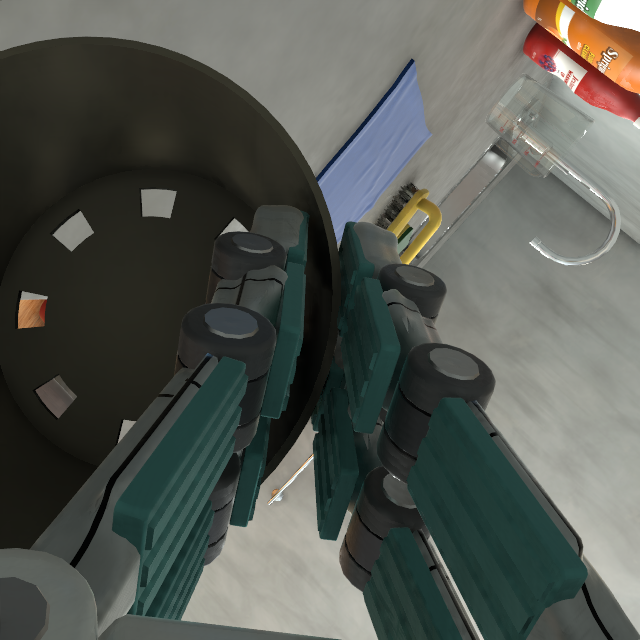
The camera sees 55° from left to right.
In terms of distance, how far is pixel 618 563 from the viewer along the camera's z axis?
2056mm

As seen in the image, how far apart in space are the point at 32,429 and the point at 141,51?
0.121m

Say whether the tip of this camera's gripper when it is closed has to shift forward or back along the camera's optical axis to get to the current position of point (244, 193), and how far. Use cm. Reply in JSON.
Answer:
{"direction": "forward", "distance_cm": 4.8}

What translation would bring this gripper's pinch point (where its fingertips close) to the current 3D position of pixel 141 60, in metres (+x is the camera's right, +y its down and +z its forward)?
(-0.043, -0.069, 0.006)

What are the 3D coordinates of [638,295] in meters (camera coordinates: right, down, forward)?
(1.045, -0.080, 1.999)

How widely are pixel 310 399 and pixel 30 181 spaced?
0.392 ft

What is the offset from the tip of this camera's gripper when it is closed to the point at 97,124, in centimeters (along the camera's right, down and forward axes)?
(-6.3, -6.1, 3.2)

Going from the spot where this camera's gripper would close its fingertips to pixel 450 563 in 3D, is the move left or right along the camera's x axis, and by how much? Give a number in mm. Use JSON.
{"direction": "right", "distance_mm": 21}

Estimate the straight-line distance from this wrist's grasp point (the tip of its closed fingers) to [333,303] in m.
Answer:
0.011

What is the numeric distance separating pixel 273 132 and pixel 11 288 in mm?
111

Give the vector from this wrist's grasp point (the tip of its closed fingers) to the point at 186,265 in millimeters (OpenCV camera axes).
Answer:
(-42, -21, 53)

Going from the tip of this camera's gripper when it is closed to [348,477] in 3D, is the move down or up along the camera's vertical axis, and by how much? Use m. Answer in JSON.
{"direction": "down", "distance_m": 0.027}

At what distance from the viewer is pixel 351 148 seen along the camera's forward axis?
630mm

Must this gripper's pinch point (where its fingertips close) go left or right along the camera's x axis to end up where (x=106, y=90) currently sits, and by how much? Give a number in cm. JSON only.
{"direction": "left", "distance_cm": 5.6}

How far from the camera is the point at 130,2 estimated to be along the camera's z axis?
10.72 inches

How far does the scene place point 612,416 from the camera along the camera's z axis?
203.7cm

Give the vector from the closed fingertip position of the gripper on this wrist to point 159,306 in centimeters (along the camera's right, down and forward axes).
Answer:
(-5.0, -0.7, 5.2)

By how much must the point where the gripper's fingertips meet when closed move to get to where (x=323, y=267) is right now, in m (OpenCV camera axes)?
(0.004, -0.016, 0.005)

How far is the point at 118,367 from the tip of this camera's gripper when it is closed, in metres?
0.082

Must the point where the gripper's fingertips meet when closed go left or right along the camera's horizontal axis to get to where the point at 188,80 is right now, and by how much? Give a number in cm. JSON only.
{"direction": "left", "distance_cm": 3.1}
